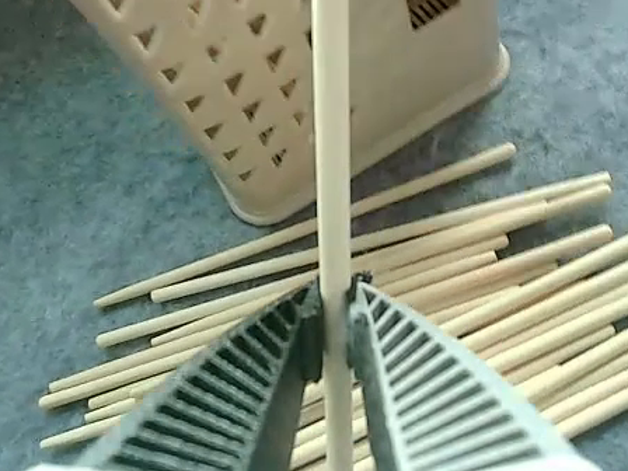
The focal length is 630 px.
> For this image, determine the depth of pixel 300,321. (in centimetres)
12.4 cm.
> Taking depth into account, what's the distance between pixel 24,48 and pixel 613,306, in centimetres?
35.4 cm.
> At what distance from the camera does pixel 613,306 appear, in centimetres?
21.9 cm.
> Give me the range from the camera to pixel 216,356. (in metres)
0.109 m.
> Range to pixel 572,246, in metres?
0.232 m.
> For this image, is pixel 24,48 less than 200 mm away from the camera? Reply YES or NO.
NO.
